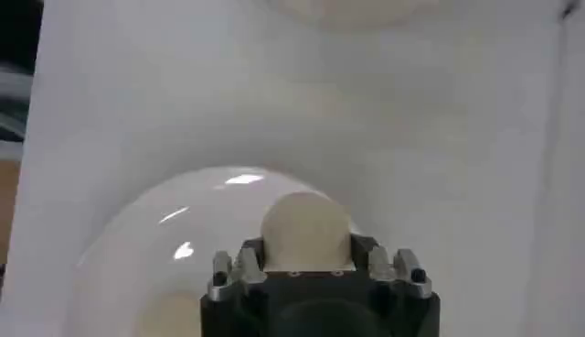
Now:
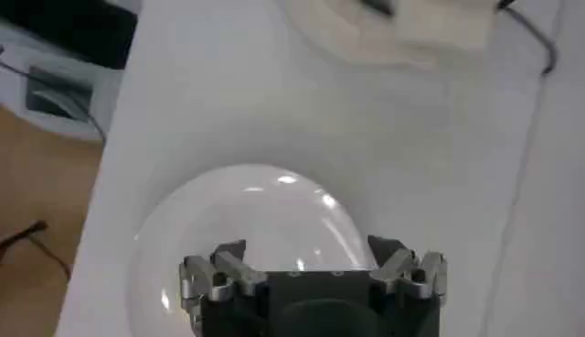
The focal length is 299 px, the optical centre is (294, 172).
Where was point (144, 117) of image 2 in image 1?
[68, 122]
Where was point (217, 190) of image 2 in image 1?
[174, 205]
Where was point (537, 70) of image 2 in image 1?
[556, 10]
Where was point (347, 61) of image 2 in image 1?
[323, 22]
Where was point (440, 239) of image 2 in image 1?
[462, 230]
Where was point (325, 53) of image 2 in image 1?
[294, 15]
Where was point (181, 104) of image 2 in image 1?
[115, 100]
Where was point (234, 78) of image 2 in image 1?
[181, 58]
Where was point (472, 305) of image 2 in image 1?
[510, 305]
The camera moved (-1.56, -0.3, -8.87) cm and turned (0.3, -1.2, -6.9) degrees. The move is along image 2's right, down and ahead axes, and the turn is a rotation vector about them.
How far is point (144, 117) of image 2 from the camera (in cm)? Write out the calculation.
Same point in image 1: (68, 122)
Lens distortion: small
Without the rotation = (68, 122) rotated by (-0.3, 1.2, 6.9) degrees = (85, 98)
Disparity in x = 85 − 144 = -59 px
Pixels from centre = 85 − 294 = -209 px
Depth = (focal length × move right − pixels from centre × move ahead) ÷ disparity = (299 × (-1.56) − (-209) × (-8.87)) ÷ (-59) = (-466.44 − 1853.83) ÷ (-59) = -2320.27 ÷ (-59) = 39.3 cm
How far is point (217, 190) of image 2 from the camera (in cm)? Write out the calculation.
Same point in image 1: (174, 205)
Lens distortion: small
Without the rotation = (174, 205) rotated by (-0.3, 1.2, 6.9) degrees = (178, 192)
Disparity in x = 178 − 217 = -39 px
Pixels from centre = 178 − 294 = -116 px
Depth = (focal length × move right − pixels from centre × move ahead) ÷ disparity = (299 × (-1.56) − (-116) × (-8.87)) ÷ (-39) = (-466.44 − 1028.92) ÷ (-39) = -1495.36 ÷ (-39) = 38.3 cm
